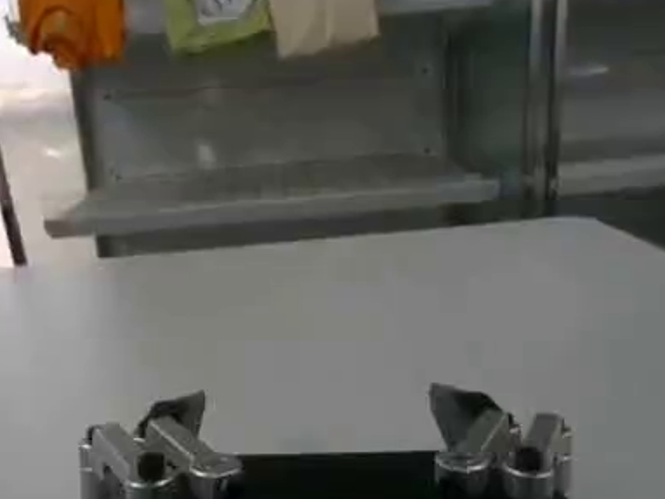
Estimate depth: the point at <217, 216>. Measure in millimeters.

1124 mm

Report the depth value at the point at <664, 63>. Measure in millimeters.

1487 mm

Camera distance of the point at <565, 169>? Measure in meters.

1.199 m

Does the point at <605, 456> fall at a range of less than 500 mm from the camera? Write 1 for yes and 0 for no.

1

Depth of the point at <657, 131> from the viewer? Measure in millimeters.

1532 mm

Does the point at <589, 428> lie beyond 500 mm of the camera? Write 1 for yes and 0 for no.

0

